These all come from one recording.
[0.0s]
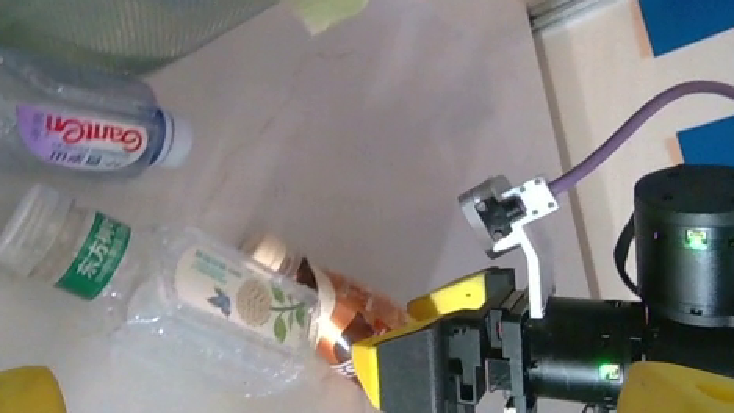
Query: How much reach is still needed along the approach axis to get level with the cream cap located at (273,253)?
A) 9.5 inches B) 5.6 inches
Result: A
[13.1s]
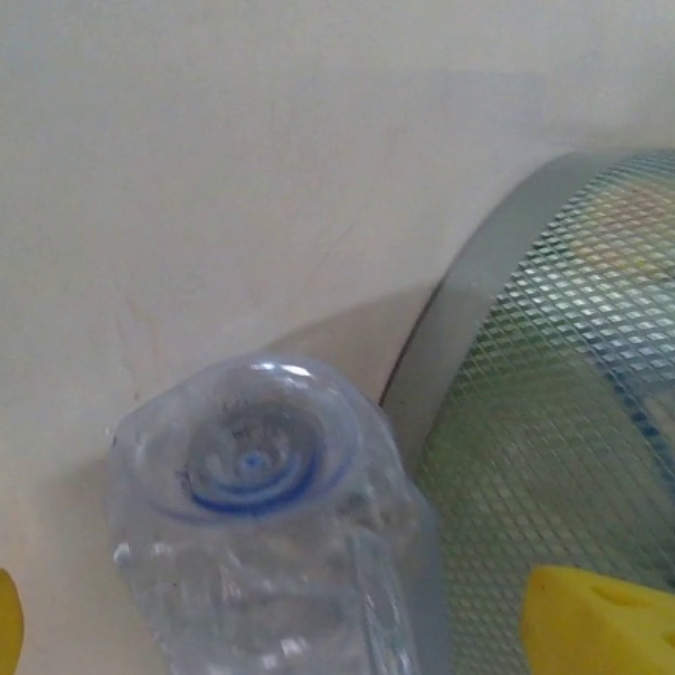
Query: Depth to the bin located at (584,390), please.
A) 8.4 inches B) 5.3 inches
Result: B
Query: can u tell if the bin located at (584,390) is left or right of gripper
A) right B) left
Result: A
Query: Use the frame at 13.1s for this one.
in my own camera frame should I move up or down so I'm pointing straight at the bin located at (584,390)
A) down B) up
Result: B
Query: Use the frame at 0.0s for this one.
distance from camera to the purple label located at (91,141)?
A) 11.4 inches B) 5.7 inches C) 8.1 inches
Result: A
